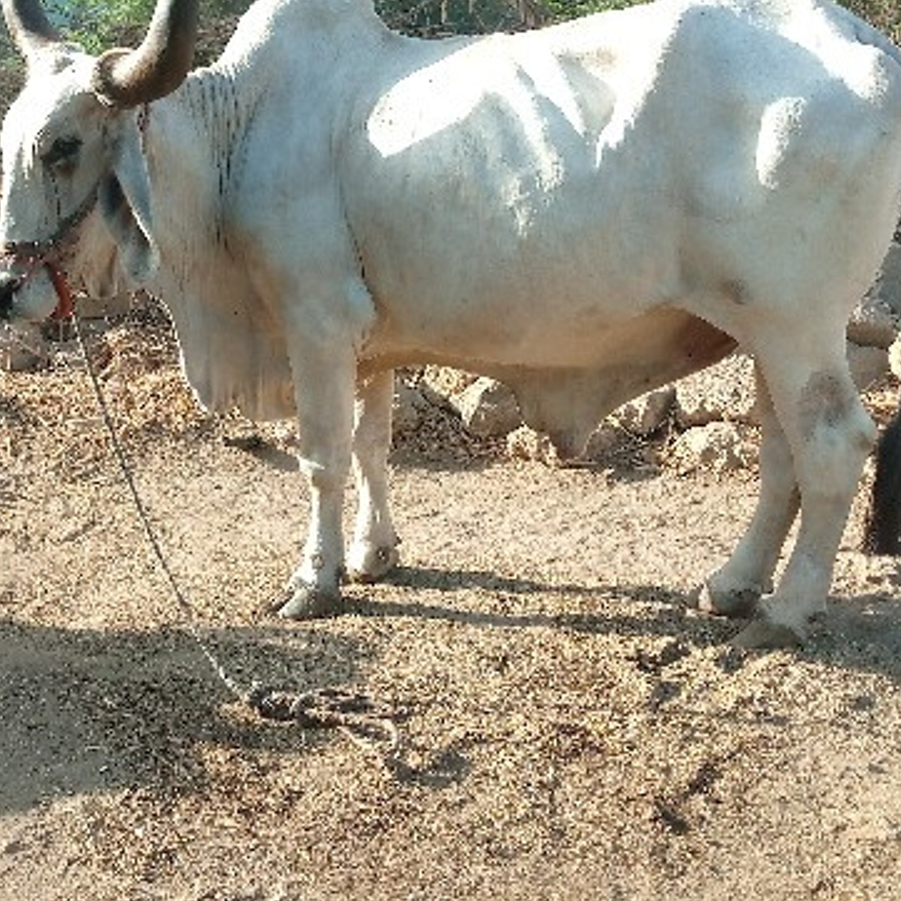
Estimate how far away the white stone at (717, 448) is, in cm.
573.8
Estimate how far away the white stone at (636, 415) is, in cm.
600.0
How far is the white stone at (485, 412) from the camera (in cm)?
609.4
